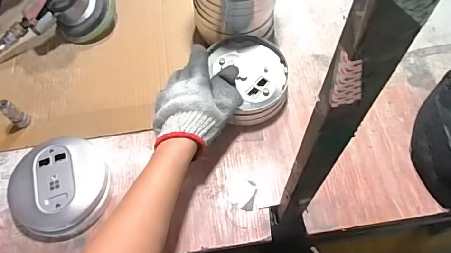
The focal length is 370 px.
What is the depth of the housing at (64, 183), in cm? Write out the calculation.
Endpoints: (59, 137), (59, 240)
True span ≈ 14.8 cm
Span in pixels = 240 − 137 = 103 px
Distance = focal length × true span ÷ span in pixels = 370 × 14.8 ÷ 103 = 53.2 cm
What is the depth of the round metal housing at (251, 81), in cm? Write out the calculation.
Endpoints: (247, 35), (247, 125)
True span ≈ 14.3 cm
Span in pixels = 125 − 35 = 90 px
Distance = focal length × true span ÷ span in pixels = 370 × 14.3 ÷ 90 = 58.8 cm
